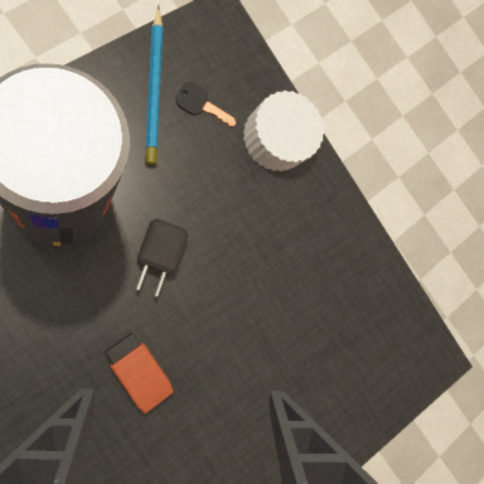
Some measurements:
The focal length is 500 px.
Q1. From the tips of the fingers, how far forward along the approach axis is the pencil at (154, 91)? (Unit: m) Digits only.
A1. 0.226

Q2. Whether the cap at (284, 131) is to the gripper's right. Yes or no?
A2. yes

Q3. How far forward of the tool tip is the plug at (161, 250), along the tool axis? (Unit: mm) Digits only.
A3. 163

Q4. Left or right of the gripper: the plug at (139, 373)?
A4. left

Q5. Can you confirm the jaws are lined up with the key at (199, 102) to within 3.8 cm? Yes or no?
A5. no

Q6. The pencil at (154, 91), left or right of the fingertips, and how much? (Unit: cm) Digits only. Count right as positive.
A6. -2.1

